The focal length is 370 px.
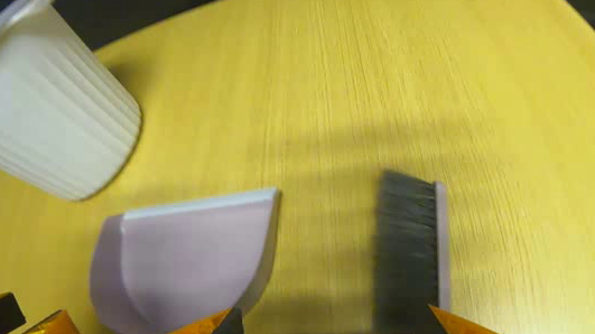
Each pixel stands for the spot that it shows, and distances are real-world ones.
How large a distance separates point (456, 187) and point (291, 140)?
0.518 feet

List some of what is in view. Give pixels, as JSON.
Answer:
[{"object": "small broom", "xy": [410, 251]}, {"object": "dustpan", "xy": [182, 260]}]

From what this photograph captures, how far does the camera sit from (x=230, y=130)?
369mm

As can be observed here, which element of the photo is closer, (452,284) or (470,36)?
(452,284)

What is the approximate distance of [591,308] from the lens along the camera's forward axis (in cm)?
18.1

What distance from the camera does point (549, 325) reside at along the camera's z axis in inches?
7.45

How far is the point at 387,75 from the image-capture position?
1.123ft

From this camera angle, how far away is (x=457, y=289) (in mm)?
226

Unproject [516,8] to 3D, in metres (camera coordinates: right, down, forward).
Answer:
(0.258, -0.221, 0.334)

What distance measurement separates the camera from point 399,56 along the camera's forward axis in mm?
348

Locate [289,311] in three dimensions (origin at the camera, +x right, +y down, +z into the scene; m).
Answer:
(-0.007, 0.127, 0.259)

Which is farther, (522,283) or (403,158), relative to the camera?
(403,158)

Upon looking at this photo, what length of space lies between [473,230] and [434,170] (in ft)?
0.21

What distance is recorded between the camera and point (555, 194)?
0.23m

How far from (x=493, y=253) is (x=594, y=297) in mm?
99

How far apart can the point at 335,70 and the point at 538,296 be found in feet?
1.00

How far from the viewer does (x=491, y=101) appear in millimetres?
294
